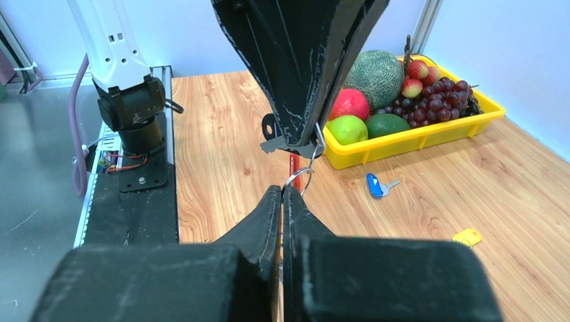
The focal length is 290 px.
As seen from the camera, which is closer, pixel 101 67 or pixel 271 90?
pixel 271 90

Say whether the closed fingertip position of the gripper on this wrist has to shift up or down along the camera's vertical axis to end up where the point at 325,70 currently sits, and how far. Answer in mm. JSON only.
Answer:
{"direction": "up", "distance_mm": 54}

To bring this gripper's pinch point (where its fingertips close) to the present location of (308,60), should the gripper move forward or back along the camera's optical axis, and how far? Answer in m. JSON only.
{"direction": "back", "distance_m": 0.028}

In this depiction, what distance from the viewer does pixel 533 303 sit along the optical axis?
35.3 centimetres

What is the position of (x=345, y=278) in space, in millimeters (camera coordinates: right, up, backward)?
(7, -13, -32)

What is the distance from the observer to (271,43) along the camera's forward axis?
0.431 ft

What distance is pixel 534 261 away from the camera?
1.290 feet

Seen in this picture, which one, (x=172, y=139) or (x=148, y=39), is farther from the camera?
(x=148, y=39)

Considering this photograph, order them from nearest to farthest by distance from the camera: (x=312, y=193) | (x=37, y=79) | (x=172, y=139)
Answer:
(x=312, y=193) → (x=172, y=139) → (x=37, y=79)

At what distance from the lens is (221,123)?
0.580m

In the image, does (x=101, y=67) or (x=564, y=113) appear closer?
(x=101, y=67)

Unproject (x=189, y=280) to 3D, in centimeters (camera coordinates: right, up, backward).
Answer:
(-1.0, -1.3, -3.2)

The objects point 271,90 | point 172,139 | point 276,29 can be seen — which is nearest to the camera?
point 276,29

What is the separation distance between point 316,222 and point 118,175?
0.459 m

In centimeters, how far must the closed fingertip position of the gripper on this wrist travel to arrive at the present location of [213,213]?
29.9

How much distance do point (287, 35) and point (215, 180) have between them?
37.6 centimetres

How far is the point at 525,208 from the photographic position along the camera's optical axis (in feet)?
1.506

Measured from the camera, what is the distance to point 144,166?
474 millimetres

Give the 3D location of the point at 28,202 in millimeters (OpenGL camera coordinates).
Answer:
(-373, -63, -420)

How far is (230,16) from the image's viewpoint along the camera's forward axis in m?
0.128

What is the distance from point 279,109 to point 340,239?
11.8cm

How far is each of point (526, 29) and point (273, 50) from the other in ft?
2.393

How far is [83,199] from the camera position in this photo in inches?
16.83

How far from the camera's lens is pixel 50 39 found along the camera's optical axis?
0.614 m

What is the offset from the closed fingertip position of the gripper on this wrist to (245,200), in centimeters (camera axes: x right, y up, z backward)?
(-5.1, -4.5, -29.7)

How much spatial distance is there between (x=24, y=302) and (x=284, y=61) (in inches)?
16.08

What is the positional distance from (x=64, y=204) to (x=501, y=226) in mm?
654
